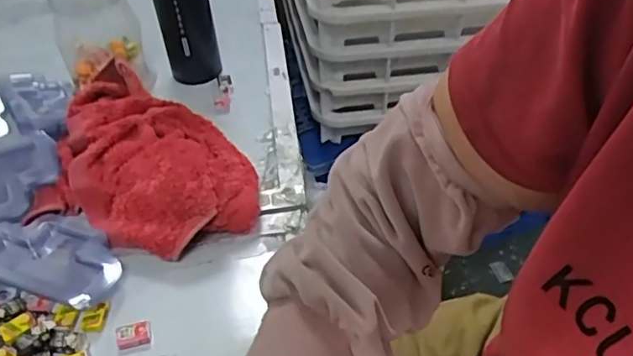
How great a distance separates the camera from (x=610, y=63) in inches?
8.41

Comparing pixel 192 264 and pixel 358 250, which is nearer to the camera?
pixel 358 250

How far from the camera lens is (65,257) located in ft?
1.608

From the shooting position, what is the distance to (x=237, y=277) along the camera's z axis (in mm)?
494

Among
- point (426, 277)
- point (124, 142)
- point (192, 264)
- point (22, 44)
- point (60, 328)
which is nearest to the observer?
point (426, 277)

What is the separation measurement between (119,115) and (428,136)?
0.391 meters

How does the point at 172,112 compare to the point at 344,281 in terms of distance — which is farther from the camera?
the point at 172,112

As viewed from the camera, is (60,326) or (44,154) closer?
(60,326)

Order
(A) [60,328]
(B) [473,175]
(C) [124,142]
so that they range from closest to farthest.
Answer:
(B) [473,175]
(A) [60,328]
(C) [124,142]

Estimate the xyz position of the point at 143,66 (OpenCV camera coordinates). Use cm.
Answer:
(-20.9, -13.4, 68.3)

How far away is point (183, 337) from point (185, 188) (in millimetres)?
129

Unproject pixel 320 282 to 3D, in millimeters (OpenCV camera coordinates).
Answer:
(2, 60, 325)

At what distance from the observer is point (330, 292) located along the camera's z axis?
321 millimetres

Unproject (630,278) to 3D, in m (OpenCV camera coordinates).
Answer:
(0.120, 0.039, 0.218)

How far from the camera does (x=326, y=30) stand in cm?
80.2

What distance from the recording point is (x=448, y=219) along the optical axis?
0.319 m

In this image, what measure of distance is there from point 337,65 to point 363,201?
1.725 feet

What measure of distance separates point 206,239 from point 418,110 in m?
0.274

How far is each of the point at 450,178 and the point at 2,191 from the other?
446 millimetres

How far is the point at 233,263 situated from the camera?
0.504 meters

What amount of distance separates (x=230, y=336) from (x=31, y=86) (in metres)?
0.424

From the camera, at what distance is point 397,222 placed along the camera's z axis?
1.097ft

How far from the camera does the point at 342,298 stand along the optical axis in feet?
1.054
